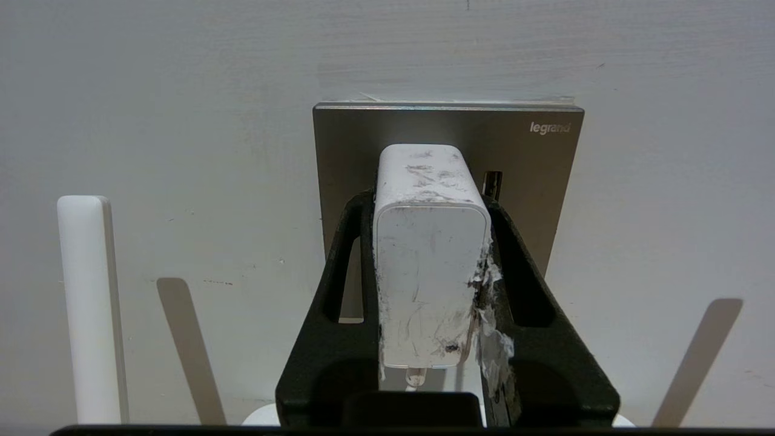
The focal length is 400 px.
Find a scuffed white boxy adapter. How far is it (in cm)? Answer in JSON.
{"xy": [432, 217], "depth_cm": 9.8}
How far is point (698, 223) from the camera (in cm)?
15.9
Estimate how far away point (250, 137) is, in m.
0.146
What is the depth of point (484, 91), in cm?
13.7
